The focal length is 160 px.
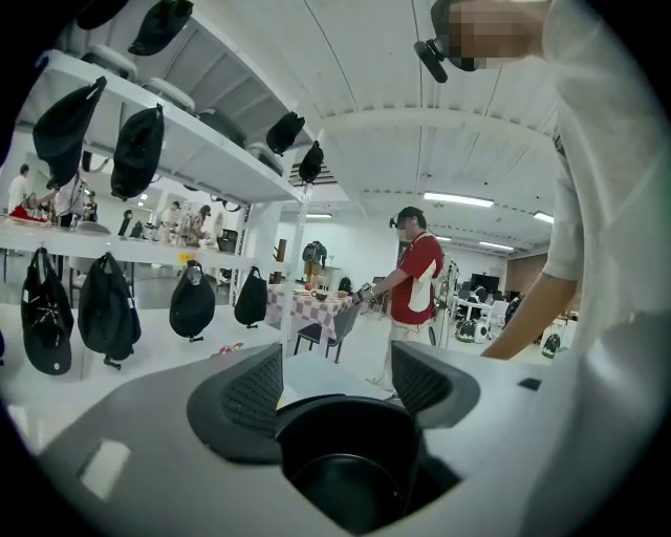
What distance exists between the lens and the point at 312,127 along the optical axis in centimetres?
156.1

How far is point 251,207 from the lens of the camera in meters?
1.17

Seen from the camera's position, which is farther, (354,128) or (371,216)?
(371,216)

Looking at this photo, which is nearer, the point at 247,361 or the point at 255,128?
the point at 247,361

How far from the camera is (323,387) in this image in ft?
1.50

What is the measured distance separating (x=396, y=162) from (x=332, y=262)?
2957 millimetres

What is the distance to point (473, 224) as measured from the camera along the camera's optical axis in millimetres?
3468

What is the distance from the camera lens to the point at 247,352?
0.07 metres

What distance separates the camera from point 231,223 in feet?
9.46

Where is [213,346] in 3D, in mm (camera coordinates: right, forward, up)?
(-549, 548, -353)

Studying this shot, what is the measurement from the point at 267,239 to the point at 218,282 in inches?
94.58

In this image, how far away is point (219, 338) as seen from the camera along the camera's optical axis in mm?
632

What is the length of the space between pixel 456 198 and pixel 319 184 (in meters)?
3.29

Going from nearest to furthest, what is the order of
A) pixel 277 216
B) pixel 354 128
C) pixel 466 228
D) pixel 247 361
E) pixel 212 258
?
pixel 247 361, pixel 212 258, pixel 277 216, pixel 354 128, pixel 466 228

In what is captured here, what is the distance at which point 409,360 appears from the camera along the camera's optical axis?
0.07 meters

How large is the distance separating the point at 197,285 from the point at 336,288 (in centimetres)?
402.8

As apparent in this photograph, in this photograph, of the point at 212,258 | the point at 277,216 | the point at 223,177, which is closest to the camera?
the point at 212,258

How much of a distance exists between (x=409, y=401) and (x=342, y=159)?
3031mm

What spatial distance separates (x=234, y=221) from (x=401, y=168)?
337.3 centimetres

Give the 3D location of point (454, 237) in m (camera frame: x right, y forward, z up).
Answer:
(3.459, 4.049, 0.868)

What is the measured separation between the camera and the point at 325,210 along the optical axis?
463.6cm

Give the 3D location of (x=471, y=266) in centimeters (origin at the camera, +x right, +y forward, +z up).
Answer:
(404.4, 397.8, -0.6)

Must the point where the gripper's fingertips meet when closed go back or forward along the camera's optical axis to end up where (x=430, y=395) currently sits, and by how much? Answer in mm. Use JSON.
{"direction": "back", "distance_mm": 60}

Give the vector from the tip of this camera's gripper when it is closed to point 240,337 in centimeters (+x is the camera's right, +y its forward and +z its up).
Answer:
(-51.5, 60.1, -31.5)

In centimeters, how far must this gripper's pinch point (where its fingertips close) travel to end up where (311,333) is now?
142.3

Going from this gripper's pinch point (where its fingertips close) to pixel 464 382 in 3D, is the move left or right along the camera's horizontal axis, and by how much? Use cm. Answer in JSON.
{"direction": "right", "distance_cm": 3.5}

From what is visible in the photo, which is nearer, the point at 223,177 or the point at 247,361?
the point at 247,361
